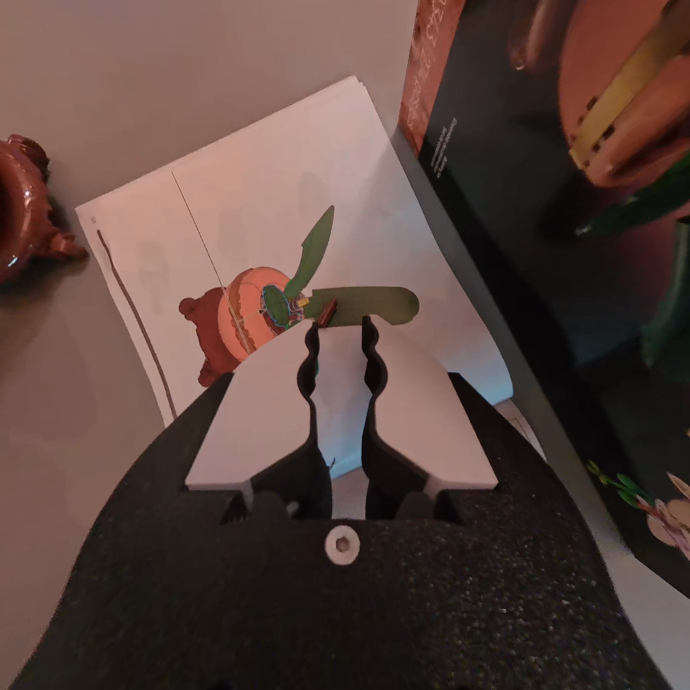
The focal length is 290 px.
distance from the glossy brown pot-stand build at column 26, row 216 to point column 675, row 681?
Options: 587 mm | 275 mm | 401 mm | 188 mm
401 mm
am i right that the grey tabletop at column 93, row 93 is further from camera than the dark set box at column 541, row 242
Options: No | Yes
Yes
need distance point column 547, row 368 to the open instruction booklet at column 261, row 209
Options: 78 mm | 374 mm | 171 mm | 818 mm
171 mm
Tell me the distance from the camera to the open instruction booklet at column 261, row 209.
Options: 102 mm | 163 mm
163 mm
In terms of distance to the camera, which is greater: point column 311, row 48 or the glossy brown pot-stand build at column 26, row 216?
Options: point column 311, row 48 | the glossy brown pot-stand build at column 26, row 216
point column 311, row 48
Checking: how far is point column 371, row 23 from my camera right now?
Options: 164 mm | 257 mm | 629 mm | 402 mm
164 mm
